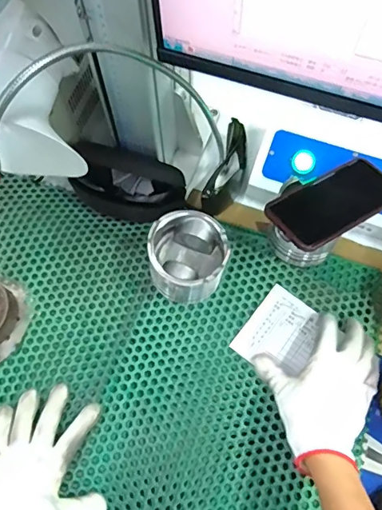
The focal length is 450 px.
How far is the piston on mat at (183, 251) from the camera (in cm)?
54.1
